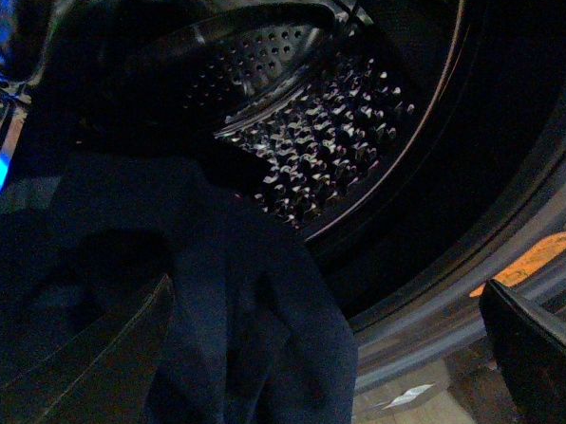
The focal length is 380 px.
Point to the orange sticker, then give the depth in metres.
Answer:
(531, 262), 0.220 metres

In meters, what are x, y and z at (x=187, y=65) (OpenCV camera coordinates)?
(-0.135, -0.207, 0.542)

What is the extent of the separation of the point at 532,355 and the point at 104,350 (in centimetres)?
8.8

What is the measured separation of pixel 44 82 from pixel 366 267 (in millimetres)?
443

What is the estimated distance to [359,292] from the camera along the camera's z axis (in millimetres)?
257

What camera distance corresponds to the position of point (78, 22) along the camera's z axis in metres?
0.437

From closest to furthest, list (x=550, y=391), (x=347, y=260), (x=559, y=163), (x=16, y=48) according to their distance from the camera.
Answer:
(x=550, y=391) → (x=559, y=163) → (x=347, y=260) → (x=16, y=48)

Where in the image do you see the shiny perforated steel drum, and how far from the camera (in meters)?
(308, 148), 0.520 meters

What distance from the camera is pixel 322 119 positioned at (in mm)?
532

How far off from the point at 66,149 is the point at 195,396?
0.365 meters

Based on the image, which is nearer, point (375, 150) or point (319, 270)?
point (319, 270)

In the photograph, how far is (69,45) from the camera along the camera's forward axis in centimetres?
44.6

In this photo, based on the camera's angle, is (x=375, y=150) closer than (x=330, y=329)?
No

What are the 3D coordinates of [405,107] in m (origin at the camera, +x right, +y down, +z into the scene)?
(0.139, -0.119, 0.429)

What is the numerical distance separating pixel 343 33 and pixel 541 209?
491 mm

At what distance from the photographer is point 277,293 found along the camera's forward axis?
248 millimetres

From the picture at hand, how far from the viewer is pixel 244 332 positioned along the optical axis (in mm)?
225

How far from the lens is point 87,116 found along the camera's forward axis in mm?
518

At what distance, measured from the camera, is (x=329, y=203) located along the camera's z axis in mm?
457
